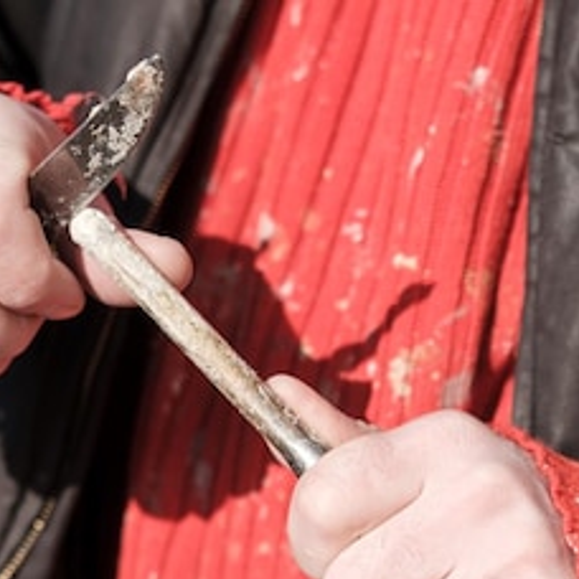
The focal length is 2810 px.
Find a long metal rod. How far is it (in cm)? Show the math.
Pixel: (196, 339)
Edge pixels: (77, 214), (313, 465)
Size in pixels = sqrt((313 - 77)^2 + (465 - 214)^2) = 345 px
True size: about 10.1 cm
Distance from the camera = focal length * true size / size in pixels = 2810 * 10.1 / 345 = 82.3 cm
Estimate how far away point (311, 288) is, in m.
0.953
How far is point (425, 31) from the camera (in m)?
0.942
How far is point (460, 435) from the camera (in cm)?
81.4
